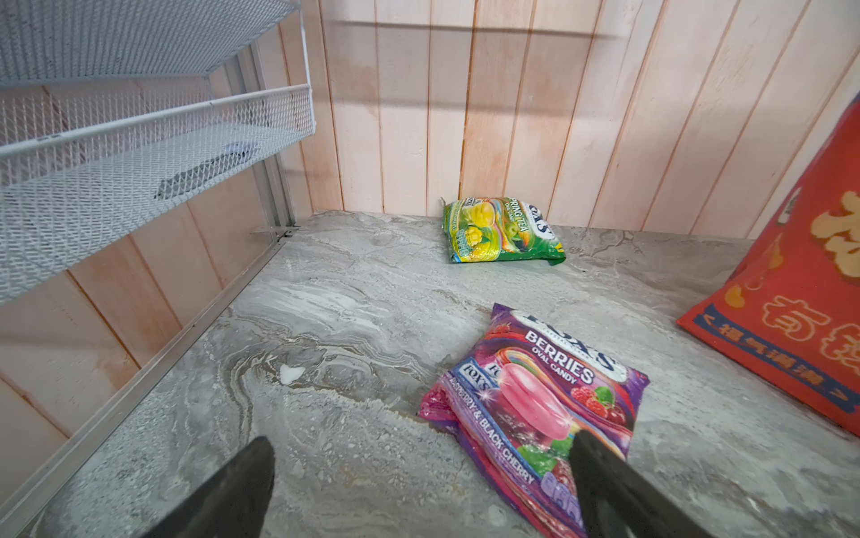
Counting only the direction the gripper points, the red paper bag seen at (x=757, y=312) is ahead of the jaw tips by 5.1 inches.
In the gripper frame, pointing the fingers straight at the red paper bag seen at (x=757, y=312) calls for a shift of 10.2 inches to the right and 1.5 inches down.
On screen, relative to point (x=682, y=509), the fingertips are higher.
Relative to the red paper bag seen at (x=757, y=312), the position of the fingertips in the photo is lower.
